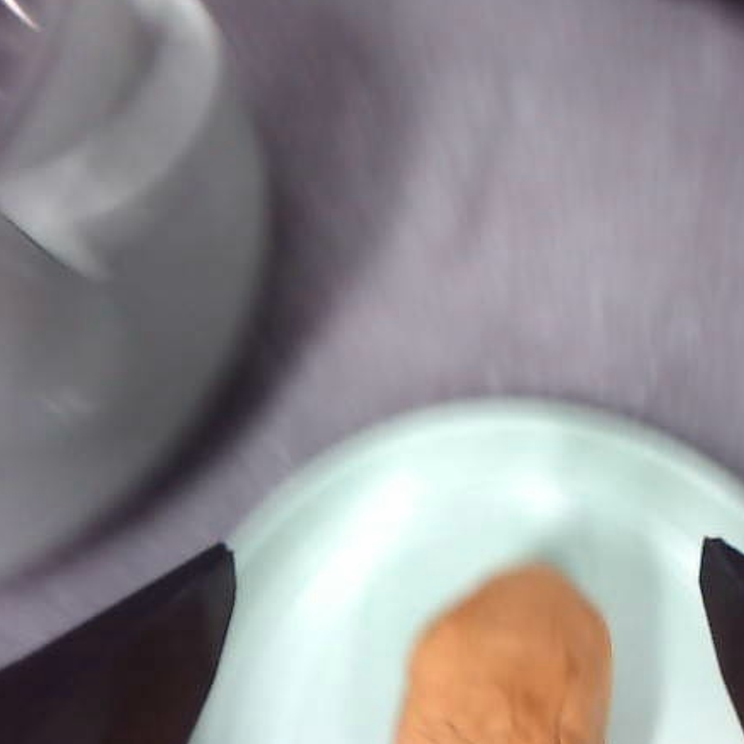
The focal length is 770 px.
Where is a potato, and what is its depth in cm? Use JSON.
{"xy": [505, 692], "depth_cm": 17.6}
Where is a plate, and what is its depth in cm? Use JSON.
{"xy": [384, 539], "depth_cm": 24.5}
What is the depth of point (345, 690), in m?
0.234
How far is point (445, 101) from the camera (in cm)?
32.1
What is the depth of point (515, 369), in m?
0.269
